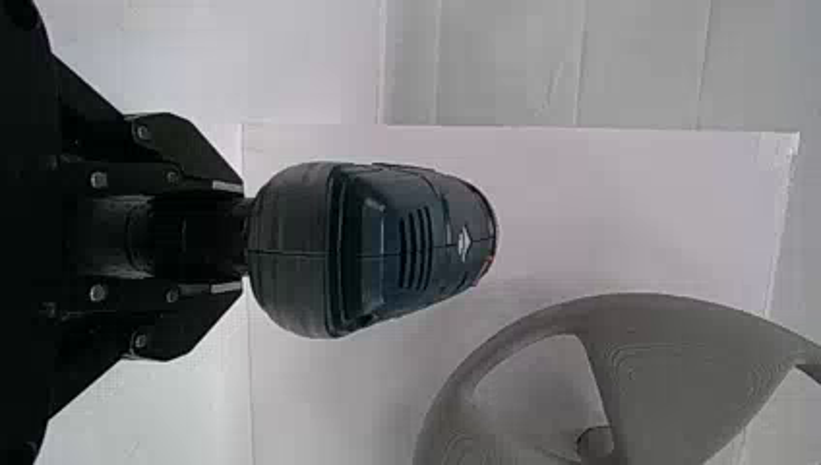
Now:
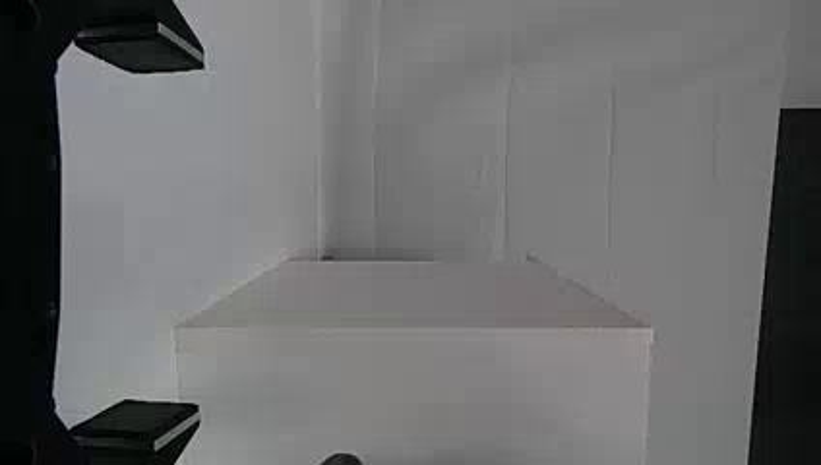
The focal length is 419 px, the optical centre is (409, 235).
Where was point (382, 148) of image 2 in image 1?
[447, 56]
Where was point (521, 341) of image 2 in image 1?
[628, 145]
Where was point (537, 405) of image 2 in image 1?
[641, 225]
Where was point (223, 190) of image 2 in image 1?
[292, 19]
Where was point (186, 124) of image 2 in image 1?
out of view
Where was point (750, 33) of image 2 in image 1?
out of view
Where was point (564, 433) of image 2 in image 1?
[672, 260]
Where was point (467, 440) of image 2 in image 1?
[555, 263]
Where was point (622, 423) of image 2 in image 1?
[747, 252]
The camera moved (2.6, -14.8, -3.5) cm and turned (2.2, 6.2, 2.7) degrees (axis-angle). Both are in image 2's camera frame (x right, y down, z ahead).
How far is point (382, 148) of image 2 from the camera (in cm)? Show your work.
Same point in image 1: (447, 56)
Lens distortion: small
Corrected for the turn = (447, 56) rotated by (-2.2, -6.2, -2.7) degrees = (393, 75)
Shift in y = 75 - 148 = -73 px
Pixels from centre = 75 - 235 = -160 px
Depth = (focal length × move down - pixels from centre × move ahead) / shift = (419 × (-14.8) - (-160) × (-3.5)) / (-73) = (-6201.2 - 560) / (-73) = -6761.2 / (-73) = 92.6 cm
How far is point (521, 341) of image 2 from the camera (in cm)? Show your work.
Same point in image 1: (628, 145)
Lens distortion: small
Corrected for the turn = (628, 145) rotated by (-2.2, -6.2, -2.7) degrees = (568, 157)
Shift in y = 157 - 341 = -184 px
Pixels from centre = 157 - 235 = -78 px
Depth = (focal length × move down - pixels from centre × move ahead) / shift = (419 × (-14.8) - (-78) × (-3.5)) / (-184) = (-6201.2 - 273) / (-184) = -6474.2 / (-184) = 35.2 cm
